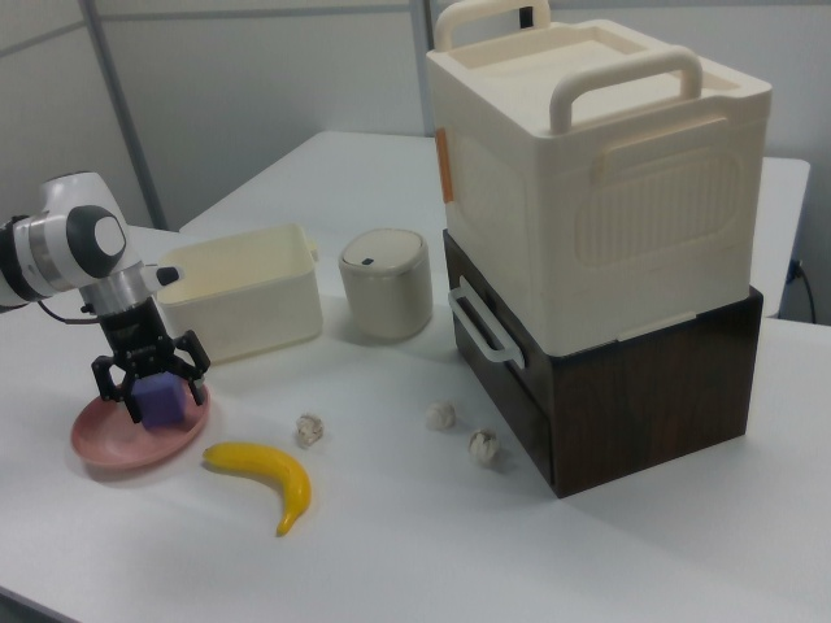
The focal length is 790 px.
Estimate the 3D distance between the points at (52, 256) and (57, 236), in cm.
2.3
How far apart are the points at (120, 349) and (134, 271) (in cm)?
10.8
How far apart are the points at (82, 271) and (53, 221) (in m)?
0.066
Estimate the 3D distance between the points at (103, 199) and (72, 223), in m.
0.100
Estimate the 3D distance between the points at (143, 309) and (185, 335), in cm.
6.6
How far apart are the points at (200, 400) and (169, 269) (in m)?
0.189
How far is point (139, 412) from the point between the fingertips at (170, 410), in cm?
4.5
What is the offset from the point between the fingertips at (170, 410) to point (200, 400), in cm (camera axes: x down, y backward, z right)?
-1.6, 1.1, 4.5
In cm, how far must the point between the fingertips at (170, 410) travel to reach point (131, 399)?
5.6
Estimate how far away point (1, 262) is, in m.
0.908
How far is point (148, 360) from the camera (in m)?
1.075
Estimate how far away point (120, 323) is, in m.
1.038
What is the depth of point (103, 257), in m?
0.935
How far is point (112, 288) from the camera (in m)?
1.018
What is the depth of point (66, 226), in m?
0.908
